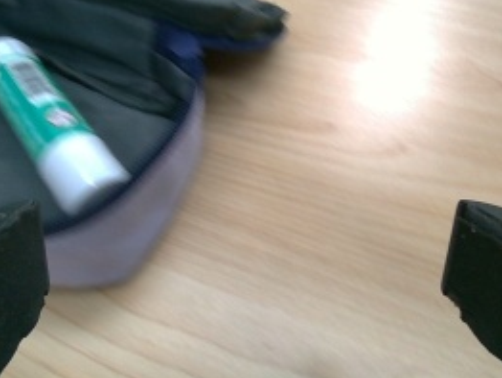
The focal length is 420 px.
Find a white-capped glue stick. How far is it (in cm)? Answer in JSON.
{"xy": [79, 167], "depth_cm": 14.0}
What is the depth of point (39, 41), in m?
0.204
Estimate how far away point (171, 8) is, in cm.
16.3
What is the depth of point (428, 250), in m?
0.160
